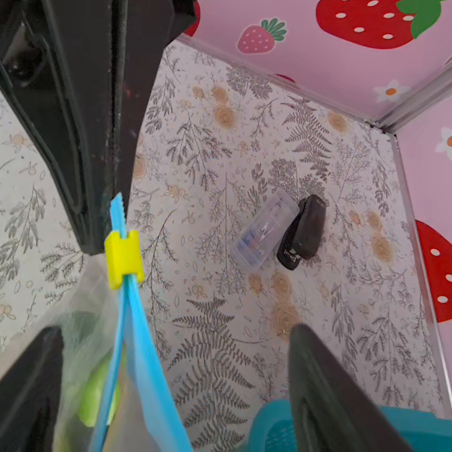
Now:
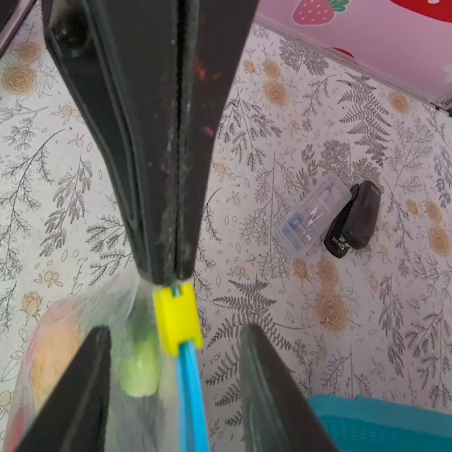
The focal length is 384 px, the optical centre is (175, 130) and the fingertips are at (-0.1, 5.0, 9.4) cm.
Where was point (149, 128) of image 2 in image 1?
[92, 129]
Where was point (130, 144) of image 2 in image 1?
[77, 143]
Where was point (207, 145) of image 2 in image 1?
[132, 145]
